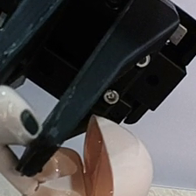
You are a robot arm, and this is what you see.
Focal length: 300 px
The spot at (51, 175) is at a depth of 3.6 inches.
The offset in depth of the spot at (130, 27) relative to the white earbud near (0, 122) is 1.2 inches.
Looking at the spot at (93, 162) and the spot at (6, 109), what sits nearer the lens is the spot at (6, 109).
The distance between the lens and the spot at (107, 81) is 3.1 inches.
From the lens, the spot at (153, 37) is about 3.8 inches away.
The distance from the camera to the spot at (139, 108) is 5.9 inches.
The estimated distance from the spot at (130, 27) to the white earbud near (0, 122) is 2.0 inches.
